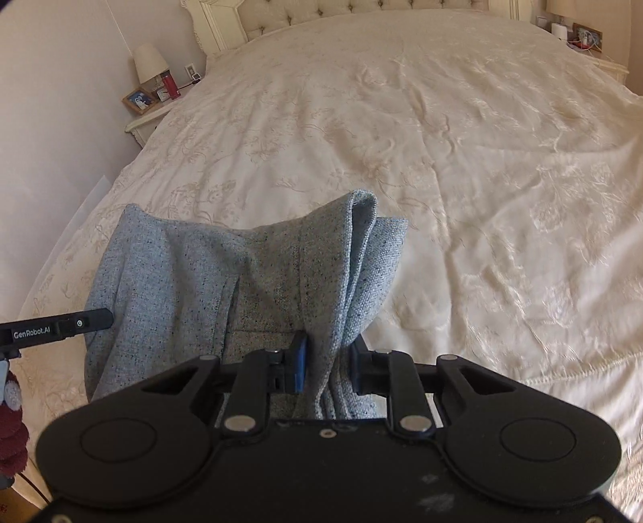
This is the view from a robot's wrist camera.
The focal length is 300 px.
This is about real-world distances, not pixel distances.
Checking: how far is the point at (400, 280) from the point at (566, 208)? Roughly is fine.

Approx. 26 cm

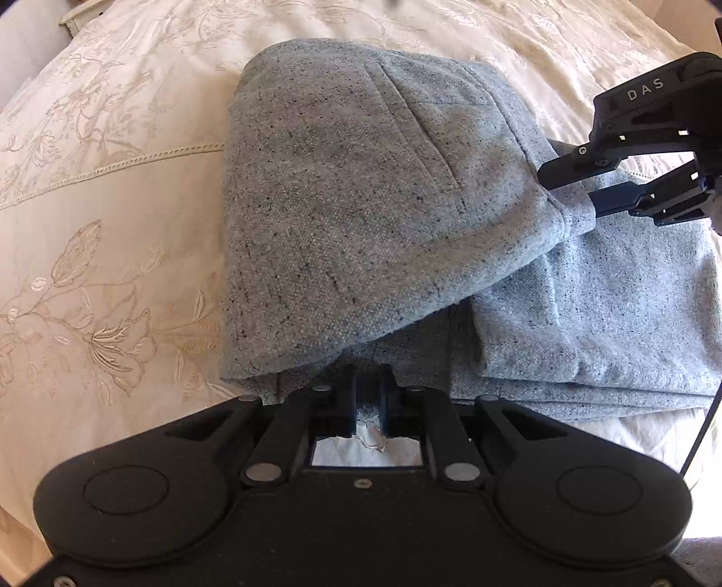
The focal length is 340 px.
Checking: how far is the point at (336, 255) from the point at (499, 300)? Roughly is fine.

Approx. 8 cm

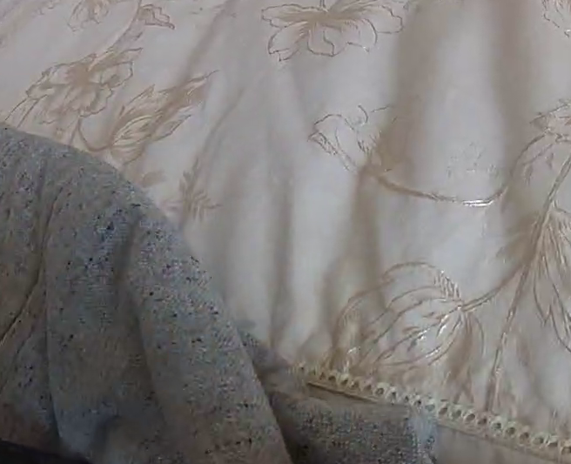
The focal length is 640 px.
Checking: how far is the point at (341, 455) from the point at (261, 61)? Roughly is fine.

Approx. 20 cm

